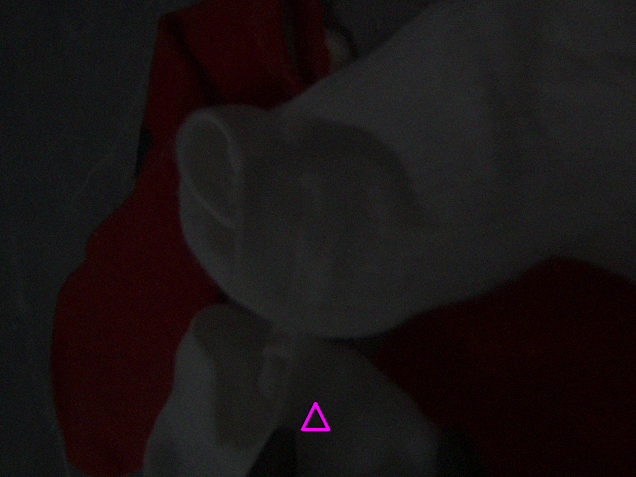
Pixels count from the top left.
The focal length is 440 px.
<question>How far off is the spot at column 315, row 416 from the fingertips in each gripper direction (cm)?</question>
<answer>Left: 0.9 cm, up: 0.6 cm, forward: 0.3 cm.</answer>
